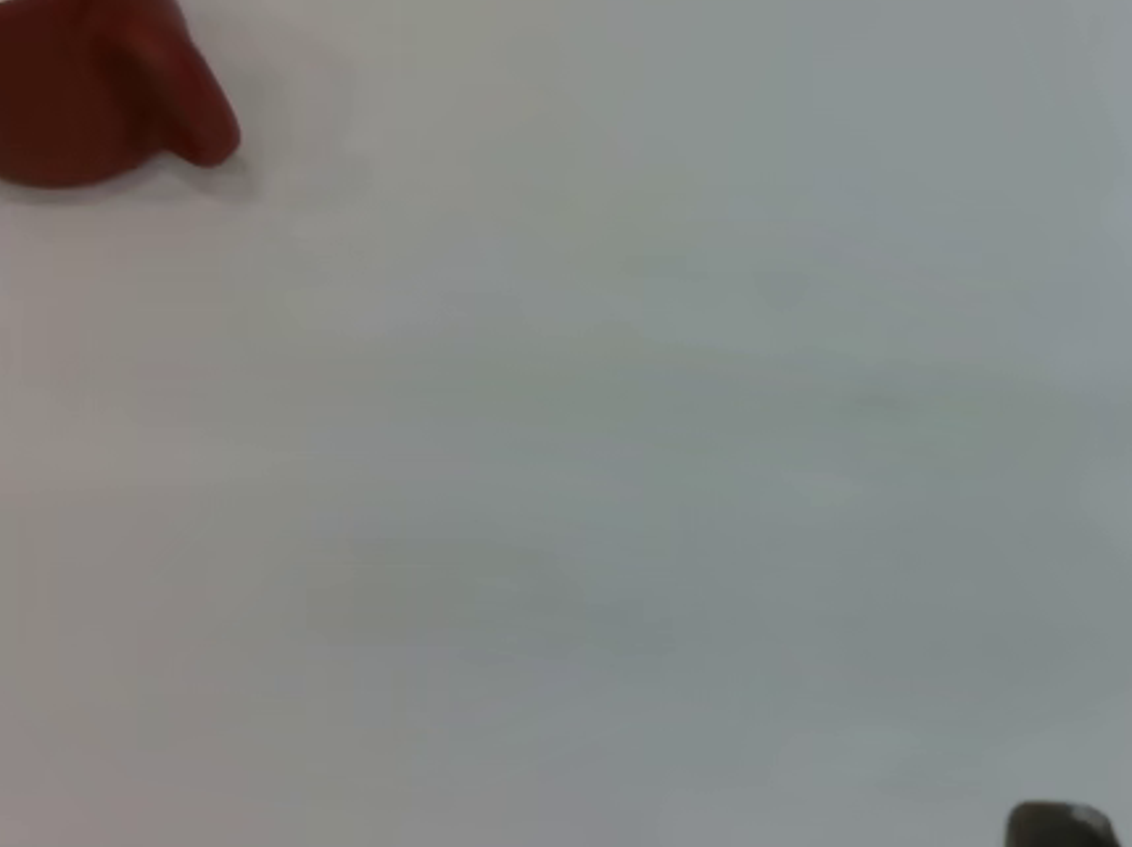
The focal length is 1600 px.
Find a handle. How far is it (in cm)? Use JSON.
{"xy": [199, 122], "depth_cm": 55.1}
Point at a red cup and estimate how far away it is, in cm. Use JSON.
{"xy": [88, 75], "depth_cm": 52.9}
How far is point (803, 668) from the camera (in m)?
0.494
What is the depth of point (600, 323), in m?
0.555
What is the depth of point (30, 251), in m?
0.560
